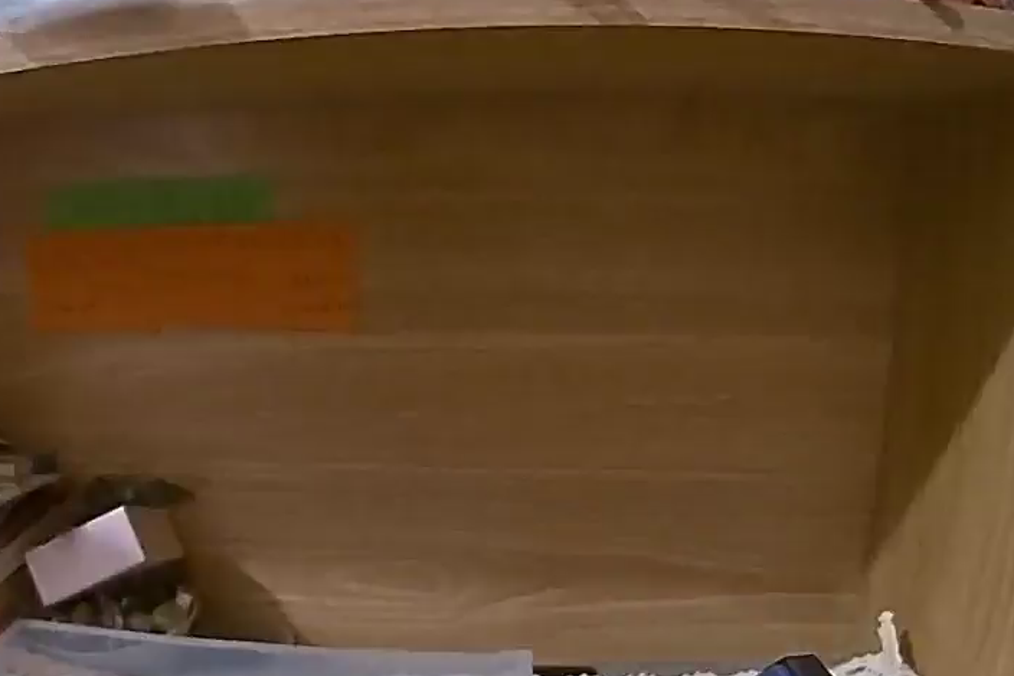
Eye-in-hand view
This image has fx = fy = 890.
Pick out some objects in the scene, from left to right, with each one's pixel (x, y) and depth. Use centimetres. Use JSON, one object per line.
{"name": "green sticky note", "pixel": [133, 202], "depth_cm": 49.7}
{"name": "orange sticky note", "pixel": [278, 276], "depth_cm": 49.8}

